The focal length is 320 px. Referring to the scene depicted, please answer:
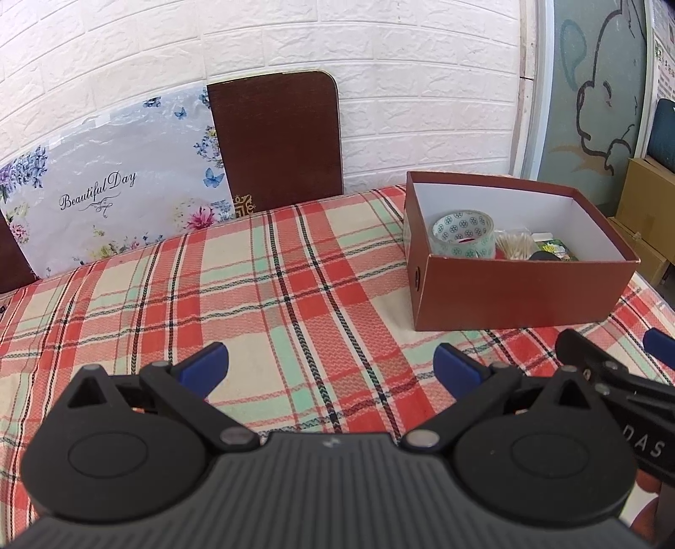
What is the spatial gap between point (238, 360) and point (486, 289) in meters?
0.25

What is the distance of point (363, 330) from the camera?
32.0 centimetres

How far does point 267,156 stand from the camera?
481 mm

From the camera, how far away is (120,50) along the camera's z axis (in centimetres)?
30.8

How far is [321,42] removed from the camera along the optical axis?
1.338ft

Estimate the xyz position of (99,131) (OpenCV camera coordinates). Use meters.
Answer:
(-0.355, -0.220, 0.356)

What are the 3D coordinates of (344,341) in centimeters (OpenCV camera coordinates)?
(1.6, 6.8, 31.2)

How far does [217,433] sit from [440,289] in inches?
9.63

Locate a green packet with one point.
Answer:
(556, 248)

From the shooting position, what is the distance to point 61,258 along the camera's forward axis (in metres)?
0.44

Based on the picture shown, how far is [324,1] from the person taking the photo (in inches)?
14.27

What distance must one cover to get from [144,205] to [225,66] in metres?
0.26

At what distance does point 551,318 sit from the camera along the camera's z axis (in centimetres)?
28.3

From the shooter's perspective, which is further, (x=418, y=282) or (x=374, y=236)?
(x=374, y=236)

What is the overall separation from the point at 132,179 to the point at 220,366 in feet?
1.45

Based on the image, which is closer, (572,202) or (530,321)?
(530,321)

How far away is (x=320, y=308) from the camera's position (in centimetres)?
35.0

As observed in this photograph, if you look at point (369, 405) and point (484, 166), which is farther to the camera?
point (484, 166)

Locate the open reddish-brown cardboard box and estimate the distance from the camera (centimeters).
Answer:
(519, 296), 26.3 centimeters
